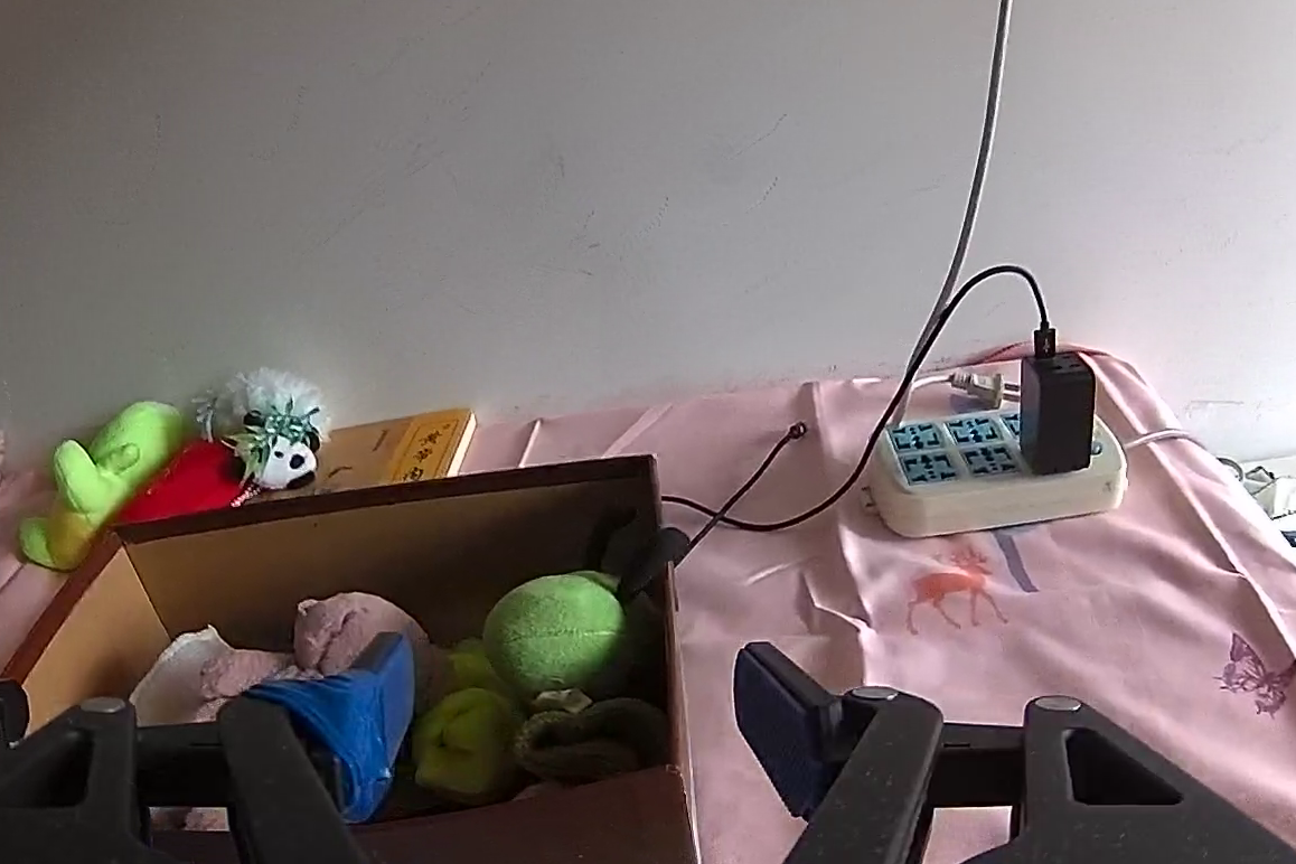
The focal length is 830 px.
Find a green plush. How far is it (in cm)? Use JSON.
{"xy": [555, 631], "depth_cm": 29.6}
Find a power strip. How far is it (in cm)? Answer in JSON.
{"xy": [947, 475], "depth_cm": 47.1}
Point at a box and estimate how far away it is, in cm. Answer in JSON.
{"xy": [443, 551], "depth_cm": 43.4}
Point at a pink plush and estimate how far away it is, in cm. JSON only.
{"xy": [337, 627], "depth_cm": 33.4}
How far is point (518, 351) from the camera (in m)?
0.684
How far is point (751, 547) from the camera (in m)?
0.502
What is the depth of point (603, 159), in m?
0.603
